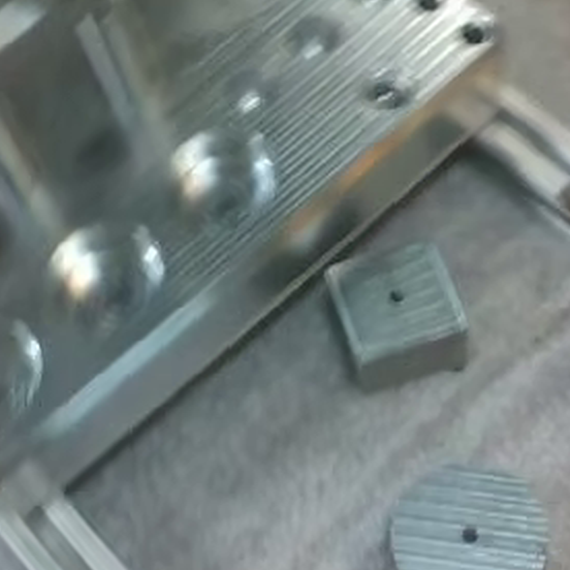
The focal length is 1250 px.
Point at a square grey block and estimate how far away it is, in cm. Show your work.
Position in the image: (397, 314)
Edge pixels: (383, 253), (416, 379)
Size in the image = √((416 − 383)² + (379 − 253)²) = 130 px
Real size ≈ 4.6 cm
Distance = focal length × real size / size in the image = 1250 × 4.6 / 130 = 44.2 cm
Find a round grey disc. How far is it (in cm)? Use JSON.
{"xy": [469, 548], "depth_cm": 39.4}
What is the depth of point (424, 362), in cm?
43.9
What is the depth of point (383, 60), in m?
0.440
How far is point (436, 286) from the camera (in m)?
0.432
